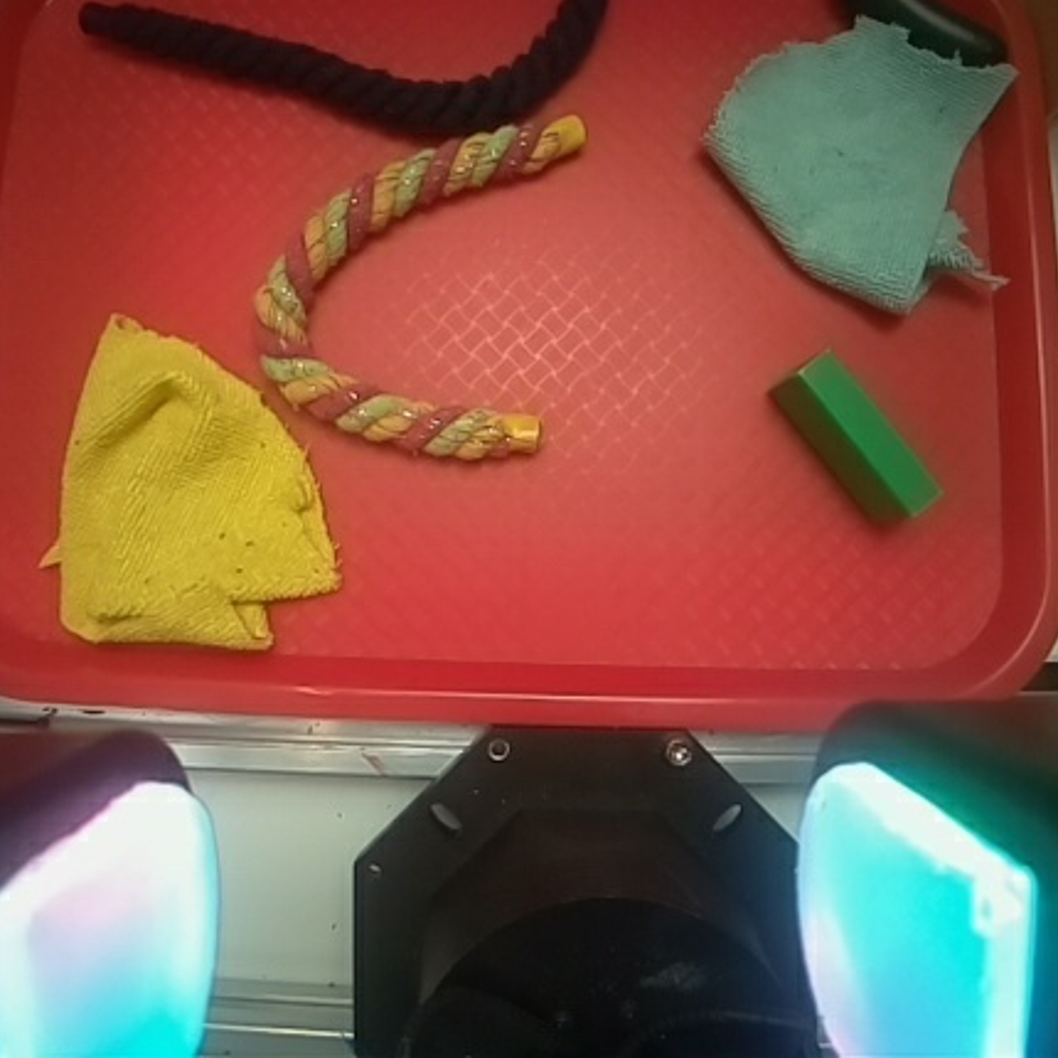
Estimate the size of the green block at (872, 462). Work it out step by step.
Actual span: about 6.0 cm
Edges: (799, 370), (915, 516)
Span in pixels = sqrt((915 - 799)^2 + (516 - 370)^2) = 186 px
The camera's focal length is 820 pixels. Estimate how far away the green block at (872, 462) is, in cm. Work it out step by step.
Distance from the camera = focal length * actual span / span in pixels = 820 * 6.0 / 186 = 26.5 cm
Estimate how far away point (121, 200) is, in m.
0.303
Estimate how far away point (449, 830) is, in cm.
23.9
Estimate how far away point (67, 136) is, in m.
0.307
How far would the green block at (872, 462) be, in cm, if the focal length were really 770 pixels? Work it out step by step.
Distance from the camera = focal length * actual span / span in pixels = 770 * 6.0 / 186 = 24.8 cm
